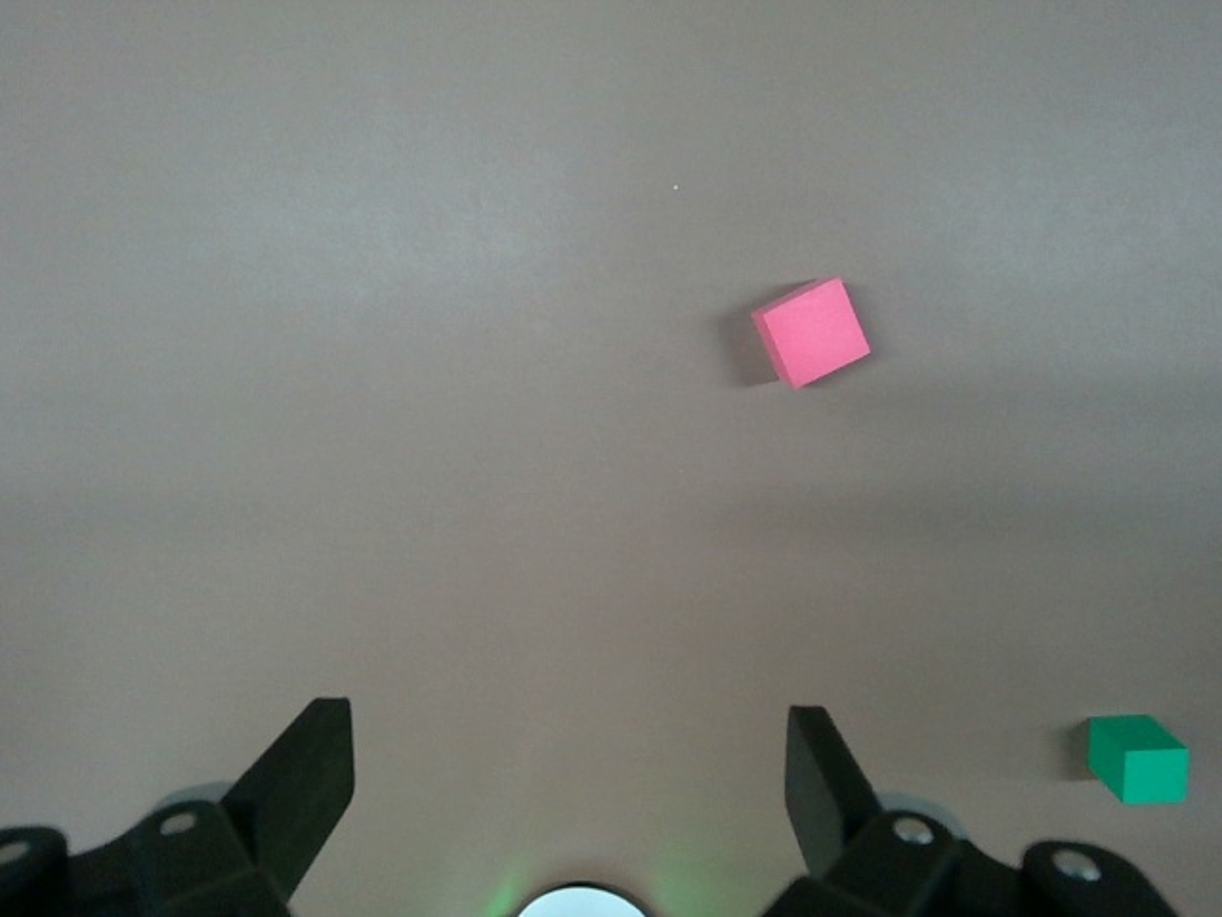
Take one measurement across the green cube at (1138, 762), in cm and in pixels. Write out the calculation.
Physical size ≈ 7.2 cm
Edges: (1138, 715), (1138, 803)
Size in pixels = 803 − 715 = 88 px
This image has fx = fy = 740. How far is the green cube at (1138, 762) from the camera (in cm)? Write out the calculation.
Depth = focal length × physical size / size in pixels = 740 × 7.2 / 88 = 60.5 cm
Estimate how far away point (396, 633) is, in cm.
65.8
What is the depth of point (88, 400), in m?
0.62
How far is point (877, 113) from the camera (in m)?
0.55
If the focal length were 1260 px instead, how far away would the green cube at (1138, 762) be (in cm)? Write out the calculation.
Depth = focal length × physical size / size in pixels = 1260 × 7.2 / 88 = 103.1 cm
